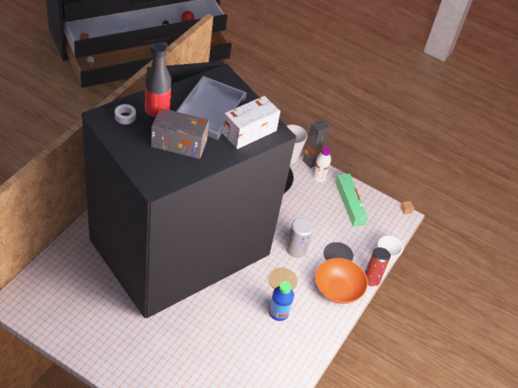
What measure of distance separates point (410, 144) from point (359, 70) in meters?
0.529

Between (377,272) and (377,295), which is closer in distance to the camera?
(377,272)

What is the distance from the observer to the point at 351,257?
2.432 m

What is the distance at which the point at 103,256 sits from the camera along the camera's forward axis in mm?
2310

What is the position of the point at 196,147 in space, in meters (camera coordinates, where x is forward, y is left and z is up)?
(1.909, 0.149, 0.111)

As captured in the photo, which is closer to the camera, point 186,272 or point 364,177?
point 186,272

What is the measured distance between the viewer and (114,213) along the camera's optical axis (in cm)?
206.7

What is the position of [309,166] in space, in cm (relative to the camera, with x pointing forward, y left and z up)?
(265.2, -16.7, 9.0)

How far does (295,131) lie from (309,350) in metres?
0.765

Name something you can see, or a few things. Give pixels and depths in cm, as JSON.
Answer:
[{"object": "can", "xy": [299, 238], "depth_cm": 233.0}]

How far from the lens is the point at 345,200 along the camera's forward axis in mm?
2555

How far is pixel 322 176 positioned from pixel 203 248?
0.623m

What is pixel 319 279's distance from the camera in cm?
234.4

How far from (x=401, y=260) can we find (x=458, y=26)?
4.511 feet

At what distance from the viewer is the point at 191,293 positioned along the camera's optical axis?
226.7 cm

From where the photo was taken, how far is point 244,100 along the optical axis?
208.9 cm

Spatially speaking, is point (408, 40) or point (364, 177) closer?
point (364, 177)

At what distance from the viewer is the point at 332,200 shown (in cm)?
257.5
